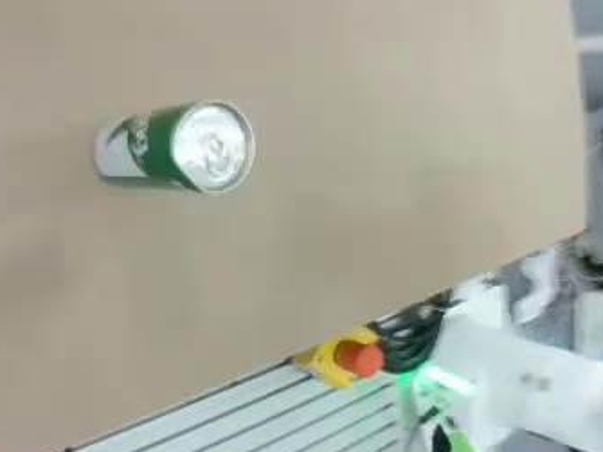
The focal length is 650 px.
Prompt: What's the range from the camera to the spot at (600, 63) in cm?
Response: 291.9

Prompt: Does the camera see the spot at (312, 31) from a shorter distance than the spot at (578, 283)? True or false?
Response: true

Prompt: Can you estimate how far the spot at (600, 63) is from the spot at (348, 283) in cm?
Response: 284.8

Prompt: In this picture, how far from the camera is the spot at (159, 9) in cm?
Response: 47.4

